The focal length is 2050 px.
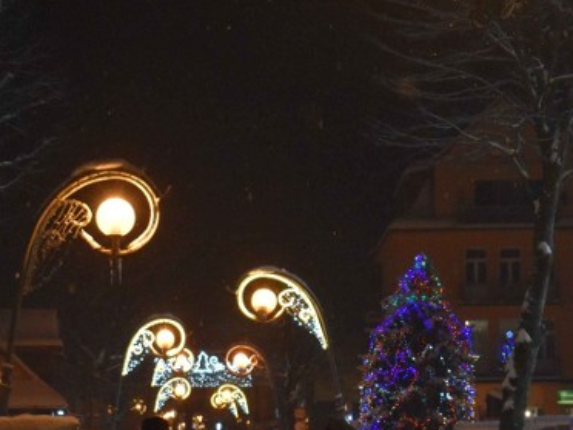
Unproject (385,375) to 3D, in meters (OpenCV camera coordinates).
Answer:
(2.74, 4.41, 56.67)

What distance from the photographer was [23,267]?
32.5m

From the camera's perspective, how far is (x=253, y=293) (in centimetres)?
4583

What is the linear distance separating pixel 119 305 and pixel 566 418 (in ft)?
125

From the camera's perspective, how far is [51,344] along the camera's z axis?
261ft

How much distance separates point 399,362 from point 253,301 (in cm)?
1161

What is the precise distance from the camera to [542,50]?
41.3m

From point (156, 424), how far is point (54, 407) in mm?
58666

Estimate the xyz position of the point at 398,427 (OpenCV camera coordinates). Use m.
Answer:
(3.06, 5.82, 56.35)

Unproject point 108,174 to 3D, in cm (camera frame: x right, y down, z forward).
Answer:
(-261, -59, 3027)

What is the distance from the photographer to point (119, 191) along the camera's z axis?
29.7 metres

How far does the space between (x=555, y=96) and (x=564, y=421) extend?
21.9 feet

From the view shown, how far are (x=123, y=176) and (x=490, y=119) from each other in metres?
13.4

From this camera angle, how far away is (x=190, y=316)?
252 ft

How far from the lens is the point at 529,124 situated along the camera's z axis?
143 feet

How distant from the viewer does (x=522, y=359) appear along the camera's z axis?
4214 centimetres

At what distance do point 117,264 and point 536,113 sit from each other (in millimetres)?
13561

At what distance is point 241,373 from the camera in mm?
75662
